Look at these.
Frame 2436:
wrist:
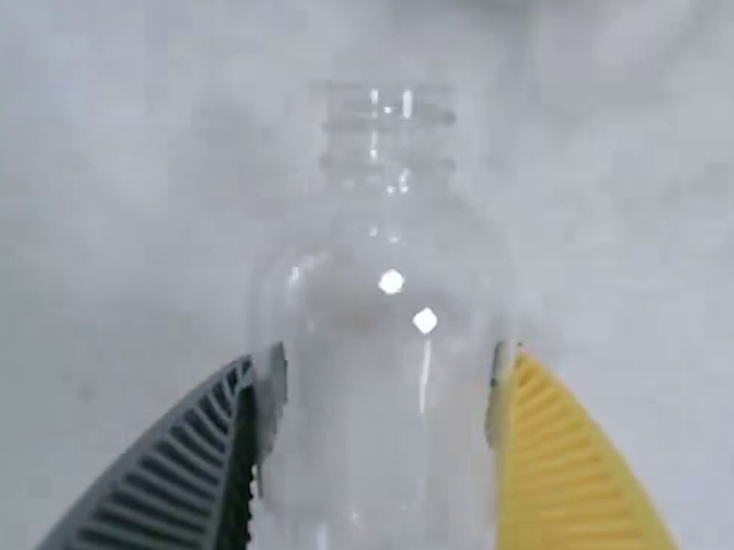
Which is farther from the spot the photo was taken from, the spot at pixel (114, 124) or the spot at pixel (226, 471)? the spot at pixel (114, 124)
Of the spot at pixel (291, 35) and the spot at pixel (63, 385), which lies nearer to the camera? the spot at pixel (291, 35)
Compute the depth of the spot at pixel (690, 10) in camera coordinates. 5.5 inches
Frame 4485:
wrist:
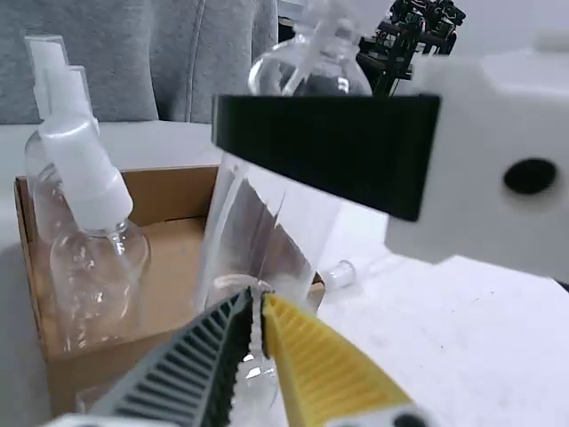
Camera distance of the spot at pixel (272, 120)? 3.3 inches
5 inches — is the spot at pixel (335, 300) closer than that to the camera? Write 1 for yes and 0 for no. 0
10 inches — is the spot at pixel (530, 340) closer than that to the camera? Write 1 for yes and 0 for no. 0
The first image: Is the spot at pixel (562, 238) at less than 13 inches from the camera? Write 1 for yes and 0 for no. 1
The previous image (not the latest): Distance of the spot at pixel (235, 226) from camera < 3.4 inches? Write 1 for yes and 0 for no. 0
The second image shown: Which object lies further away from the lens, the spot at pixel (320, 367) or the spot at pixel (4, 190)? the spot at pixel (4, 190)
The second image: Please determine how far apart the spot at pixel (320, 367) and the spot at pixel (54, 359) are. 5.4 inches
